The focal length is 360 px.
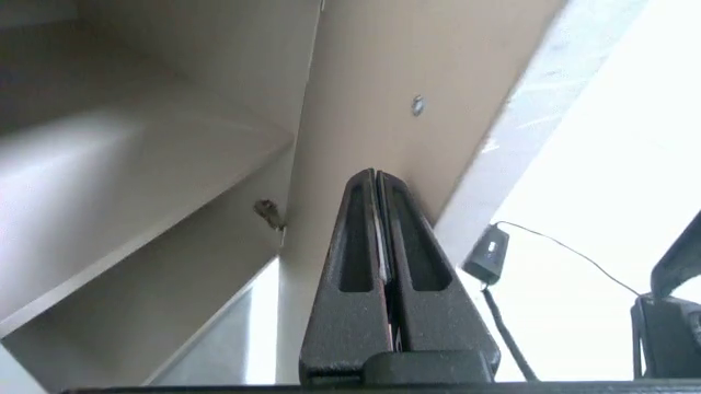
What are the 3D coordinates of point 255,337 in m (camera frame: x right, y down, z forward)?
(-0.193, 0.274, 0.713)

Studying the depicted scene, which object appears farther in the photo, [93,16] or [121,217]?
[93,16]

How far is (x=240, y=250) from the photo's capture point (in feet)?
2.366

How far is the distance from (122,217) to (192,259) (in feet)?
1.068

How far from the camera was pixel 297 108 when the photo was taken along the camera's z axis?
0.522 metres

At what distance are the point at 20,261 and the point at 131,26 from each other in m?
0.450

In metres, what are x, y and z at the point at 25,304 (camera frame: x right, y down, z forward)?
(-0.268, 0.084, 0.286)

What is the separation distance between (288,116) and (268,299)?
42.3cm

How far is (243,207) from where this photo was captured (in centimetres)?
70.5

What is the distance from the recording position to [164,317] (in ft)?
1.938

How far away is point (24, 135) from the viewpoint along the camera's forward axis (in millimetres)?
412

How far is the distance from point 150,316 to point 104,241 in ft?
0.975

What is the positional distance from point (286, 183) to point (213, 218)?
0.791 feet

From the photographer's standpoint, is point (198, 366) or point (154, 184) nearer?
point (154, 184)

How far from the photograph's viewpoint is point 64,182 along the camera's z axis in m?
0.379

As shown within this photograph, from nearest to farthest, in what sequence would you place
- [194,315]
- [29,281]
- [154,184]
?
[29,281] → [154,184] → [194,315]

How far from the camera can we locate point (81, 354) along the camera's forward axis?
0.520 m

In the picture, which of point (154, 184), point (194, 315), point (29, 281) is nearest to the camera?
point (29, 281)

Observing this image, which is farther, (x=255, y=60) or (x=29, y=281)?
(x=255, y=60)

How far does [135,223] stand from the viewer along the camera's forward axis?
0.370 m

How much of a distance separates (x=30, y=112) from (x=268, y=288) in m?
0.511

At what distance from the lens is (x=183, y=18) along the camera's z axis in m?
0.529

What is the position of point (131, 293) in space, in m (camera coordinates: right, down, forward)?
(-0.376, 0.157, 0.600)
